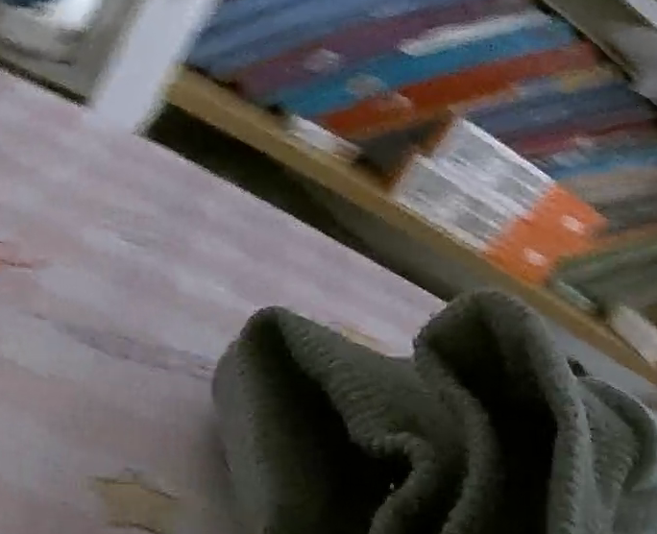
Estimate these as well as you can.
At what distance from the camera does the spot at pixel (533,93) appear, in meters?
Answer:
About 0.569m
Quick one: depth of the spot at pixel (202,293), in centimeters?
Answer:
About 33.2cm
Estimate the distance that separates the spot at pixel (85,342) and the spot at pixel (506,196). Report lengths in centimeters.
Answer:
About 37.5cm
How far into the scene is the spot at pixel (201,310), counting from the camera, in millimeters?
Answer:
About 315mm
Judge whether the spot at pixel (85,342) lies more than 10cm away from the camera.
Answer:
Yes
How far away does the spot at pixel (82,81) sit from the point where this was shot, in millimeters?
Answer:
About 533mm
